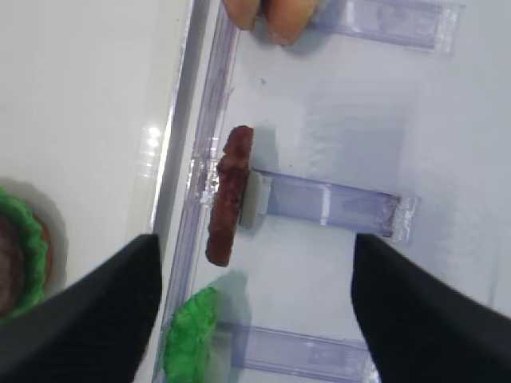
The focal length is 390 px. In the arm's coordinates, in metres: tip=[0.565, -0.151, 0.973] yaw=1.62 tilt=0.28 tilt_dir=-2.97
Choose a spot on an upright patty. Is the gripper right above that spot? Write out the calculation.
Upright patty: at (227, 207)
Going straight down, the gripper lands at: (262, 195)
Gap right in the picture ≈ -0.018 m
Gap up in the picture ≈ 0.001 m
Picture right, in the arm's axes = (cos(yaw), sin(yaw)) = (cos(1.62), sin(1.62)) = (-0.049, 0.999)
Picture up, in the arm's axes = (-sin(yaw), cos(yaw)) = (-0.999, -0.049)
Move = gap right * picture right + gap up * picture up = -0.018 * (-0.049, 0.999) + 0.001 * (-0.999, -0.049) = (0.000, -0.018) m
New position = tip + move = (0.565, -0.151) + (0.000, -0.018) = (0.565, -0.169) m
Length of the move = sqrt(0.000^2 + (-0.018)^2) = 0.018 m
Lined up (within 0.02 m)? 0.018 < 0.02, so yes
